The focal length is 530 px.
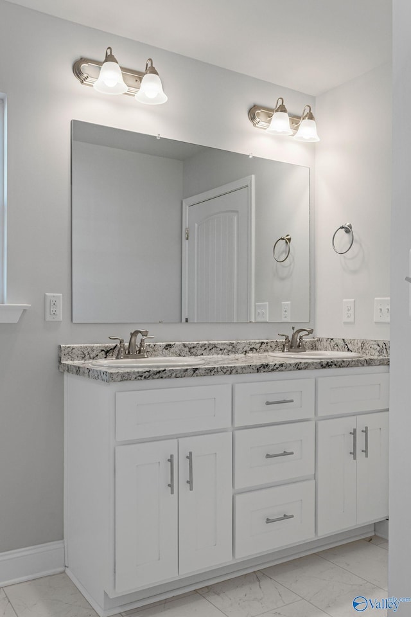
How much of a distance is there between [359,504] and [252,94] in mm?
2144

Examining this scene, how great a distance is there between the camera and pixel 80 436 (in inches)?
82.0

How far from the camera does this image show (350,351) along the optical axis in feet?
9.37

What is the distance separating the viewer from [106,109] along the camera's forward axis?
240cm

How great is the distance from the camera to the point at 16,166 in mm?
2188

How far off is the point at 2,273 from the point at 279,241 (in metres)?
1.48

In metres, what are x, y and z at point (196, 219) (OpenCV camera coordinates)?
(-0.04, -0.44, 2.63)

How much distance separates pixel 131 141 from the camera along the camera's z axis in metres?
2.47

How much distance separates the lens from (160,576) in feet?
6.20

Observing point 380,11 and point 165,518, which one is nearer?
point 165,518

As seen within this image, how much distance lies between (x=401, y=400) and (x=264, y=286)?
5.69ft

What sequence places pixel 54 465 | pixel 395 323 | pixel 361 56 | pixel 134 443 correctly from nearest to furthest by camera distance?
pixel 395 323 < pixel 134 443 < pixel 54 465 < pixel 361 56

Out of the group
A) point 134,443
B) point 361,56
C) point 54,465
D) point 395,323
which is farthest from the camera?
point 361,56

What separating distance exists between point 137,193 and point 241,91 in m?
0.86

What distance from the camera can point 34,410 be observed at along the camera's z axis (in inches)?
86.9

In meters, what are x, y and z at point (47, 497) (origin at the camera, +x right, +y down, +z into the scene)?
(-0.67, 0.80, 2.23)

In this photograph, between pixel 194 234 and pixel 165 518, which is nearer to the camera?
pixel 165 518

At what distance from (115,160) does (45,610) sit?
1.85 m

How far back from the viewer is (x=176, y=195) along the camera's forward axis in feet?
8.46

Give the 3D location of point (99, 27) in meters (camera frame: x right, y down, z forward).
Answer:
(-0.47, -1.25, 2.36)

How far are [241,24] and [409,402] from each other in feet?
6.30

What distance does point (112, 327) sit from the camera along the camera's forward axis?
7.89 ft

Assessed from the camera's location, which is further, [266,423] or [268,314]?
[268,314]
